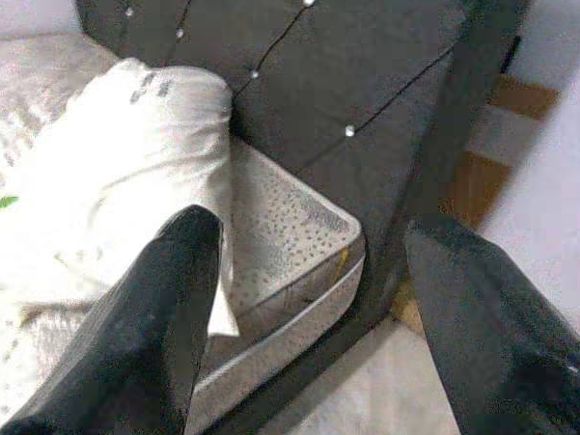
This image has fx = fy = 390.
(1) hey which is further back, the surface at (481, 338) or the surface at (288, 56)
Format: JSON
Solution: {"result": "surface at (288, 56)"}
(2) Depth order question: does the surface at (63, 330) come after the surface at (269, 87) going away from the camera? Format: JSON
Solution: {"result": false}
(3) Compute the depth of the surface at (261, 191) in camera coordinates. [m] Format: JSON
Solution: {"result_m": 0.764}
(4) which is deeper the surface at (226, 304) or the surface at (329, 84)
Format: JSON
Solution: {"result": "surface at (329, 84)"}
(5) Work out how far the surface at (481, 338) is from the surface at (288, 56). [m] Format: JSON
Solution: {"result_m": 0.719}
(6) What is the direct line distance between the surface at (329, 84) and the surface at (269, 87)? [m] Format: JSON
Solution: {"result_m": 0.158}
